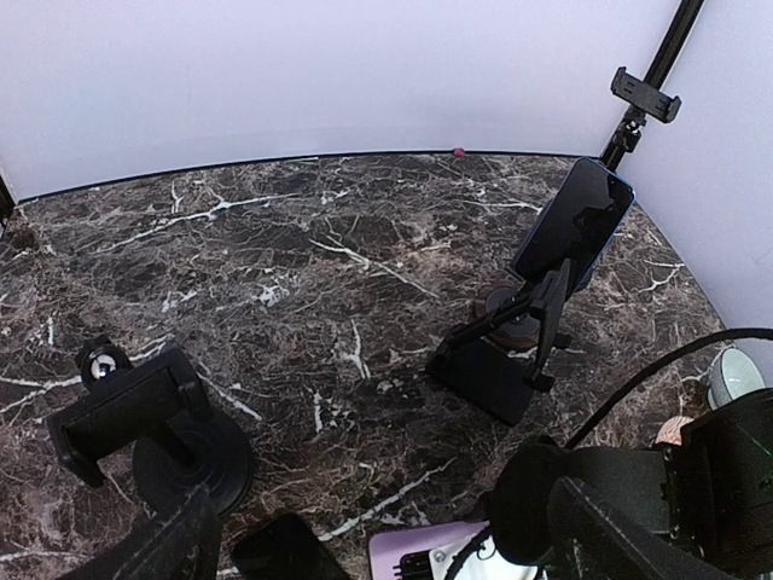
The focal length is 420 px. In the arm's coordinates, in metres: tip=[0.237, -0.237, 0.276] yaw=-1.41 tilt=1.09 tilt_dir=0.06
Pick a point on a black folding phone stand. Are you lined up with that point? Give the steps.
Black folding phone stand: at (471, 365)
Where the gripper would land, going straight down: (326, 550)
Offset right in the image ≈ 0.141 m
Offset up in the image ≈ 0.185 m
Image right, in the arm's axes = (cos(yaw), sin(yaw)) = (cos(-1.41), sin(-1.41)) = (0.160, -0.987)
Image up, in the arm's axes = (-sin(yaw), cos(yaw)) = (0.987, 0.160)
Move = offset right * image right + offset up * image up = 0.141 * (0.160, -0.987) + 0.185 * (0.987, 0.160) = (0.205, -0.110) m
New position = tip + move = (0.237, -0.237) + (0.205, -0.110) = (0.442, -0.347) m
Distance to move = sqrt(0.205^2 + (-0.110)^2) = 0.233 m
Lined up (within 0.02 m)? 0.233 >= 0.02, so no
